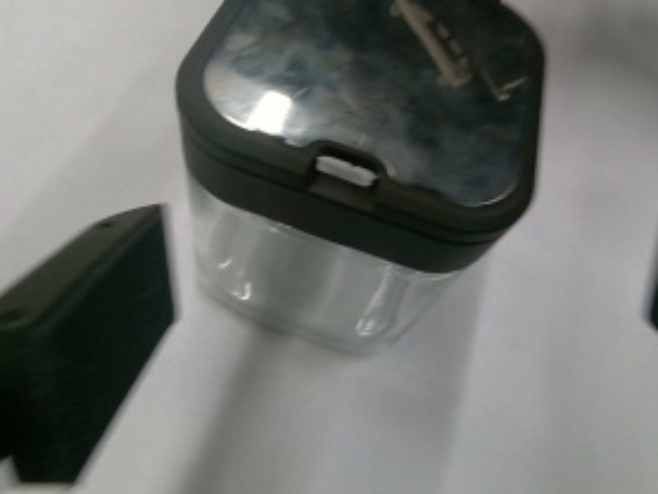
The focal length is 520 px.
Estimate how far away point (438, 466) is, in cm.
14.9
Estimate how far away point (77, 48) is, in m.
0.20
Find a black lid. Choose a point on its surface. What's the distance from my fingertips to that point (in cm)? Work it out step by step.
Where the fingertips would meet: pixel (405, 248), depth: about 11.2 cm
Black lid: pixel (321, 146), depth: about 9.5 cm
Ahead = object depth - fingertip depth = 9.5 - 11.2 = -1.7 cm
Right of the fingertips: about -1.7 cm
Down from the fingertips: about -2.0 cm
Straight-line distance = sqrt(ahead^2 + right^2 + down^2) = sqrt((-1.7)^2 + (-1.7)^2 + (-2.0)^2) = 3.1 cm
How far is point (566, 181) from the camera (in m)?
0.22
